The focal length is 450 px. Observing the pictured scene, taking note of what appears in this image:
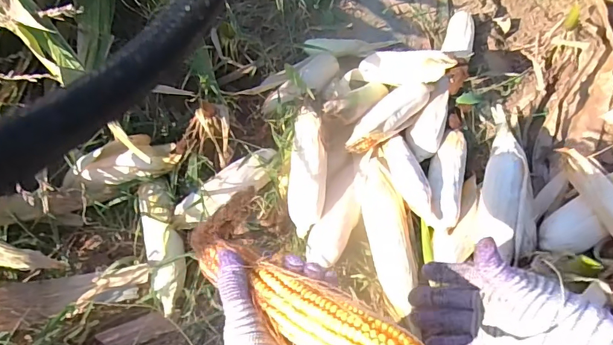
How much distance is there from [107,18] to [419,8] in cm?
67.0

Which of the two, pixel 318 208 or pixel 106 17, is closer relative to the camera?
pixel 318 208

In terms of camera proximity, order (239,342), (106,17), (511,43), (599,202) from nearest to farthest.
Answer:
(239,342) < (599,202) < (106,17) < (511,43)

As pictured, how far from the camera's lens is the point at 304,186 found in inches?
28.62

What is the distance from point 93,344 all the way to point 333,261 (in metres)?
0.37

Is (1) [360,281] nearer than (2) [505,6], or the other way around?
(1) [360,281]

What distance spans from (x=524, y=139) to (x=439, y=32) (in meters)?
0.31

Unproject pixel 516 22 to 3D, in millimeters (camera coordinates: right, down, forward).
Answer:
(481, -344, 1021)

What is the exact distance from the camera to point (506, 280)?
353 mm

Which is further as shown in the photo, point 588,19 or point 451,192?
point 588,19

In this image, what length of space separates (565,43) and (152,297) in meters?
0.90

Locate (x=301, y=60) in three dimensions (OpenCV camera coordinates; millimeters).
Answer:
(-9, -233, 927)

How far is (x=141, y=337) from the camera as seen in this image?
0.68m

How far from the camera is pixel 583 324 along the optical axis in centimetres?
32.7

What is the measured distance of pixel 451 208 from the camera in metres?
0.72

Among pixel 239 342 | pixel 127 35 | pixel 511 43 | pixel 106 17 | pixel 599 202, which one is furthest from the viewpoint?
pixel 511 43

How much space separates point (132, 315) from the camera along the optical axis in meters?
0.69

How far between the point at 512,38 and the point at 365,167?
0.54 m

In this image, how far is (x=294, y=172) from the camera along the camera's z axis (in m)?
0.75

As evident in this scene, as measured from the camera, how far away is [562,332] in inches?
13.33

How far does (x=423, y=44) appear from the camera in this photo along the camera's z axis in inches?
38.75

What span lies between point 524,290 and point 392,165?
16.59 inches

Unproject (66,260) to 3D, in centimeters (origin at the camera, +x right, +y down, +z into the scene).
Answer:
(-38.0, 14.0, 70.8)
